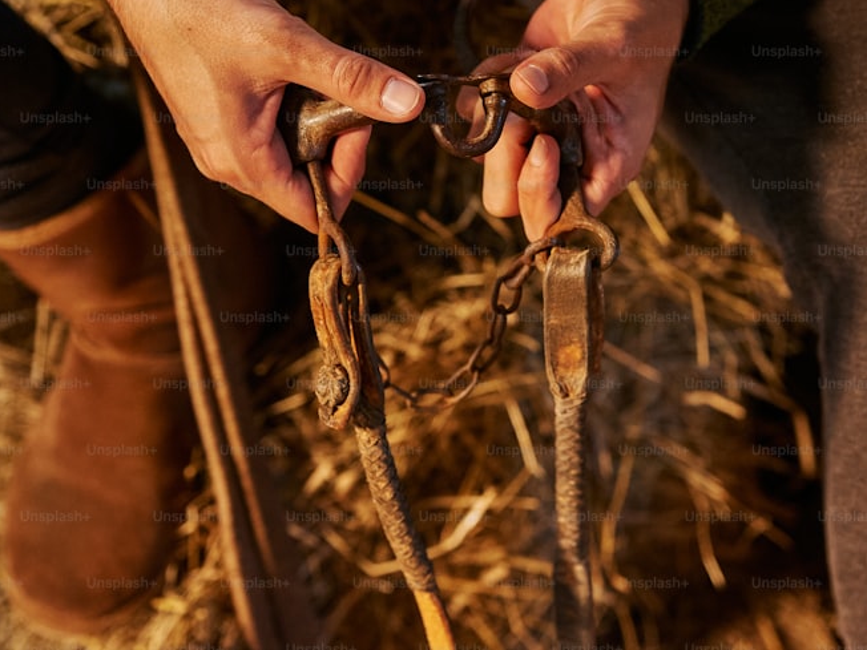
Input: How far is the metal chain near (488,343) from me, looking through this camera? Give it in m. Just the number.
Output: 0.548
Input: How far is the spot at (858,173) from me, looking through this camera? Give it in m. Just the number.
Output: 0.595
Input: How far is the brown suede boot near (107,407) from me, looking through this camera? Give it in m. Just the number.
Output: 0.805
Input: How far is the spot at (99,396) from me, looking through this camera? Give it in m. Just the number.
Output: 0.806
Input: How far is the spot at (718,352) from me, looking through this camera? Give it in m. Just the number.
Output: 0.925
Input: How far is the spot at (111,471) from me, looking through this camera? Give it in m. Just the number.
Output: 0.817
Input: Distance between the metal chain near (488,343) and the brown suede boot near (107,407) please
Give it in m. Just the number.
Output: 0.363
